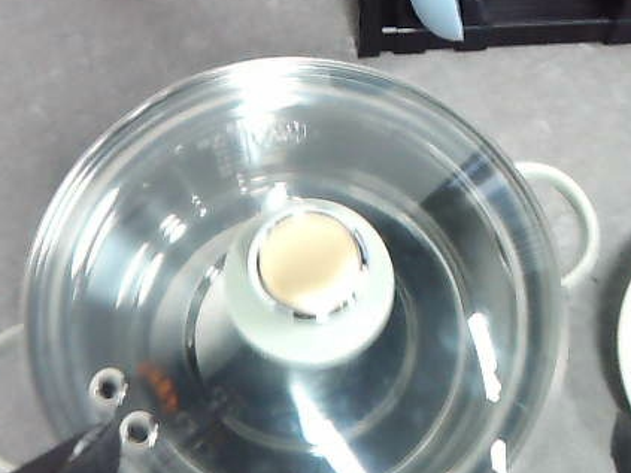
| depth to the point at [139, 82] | 19.7 in. |
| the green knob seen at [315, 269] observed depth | 10.1 in. |
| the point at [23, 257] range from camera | 18.2 in. |
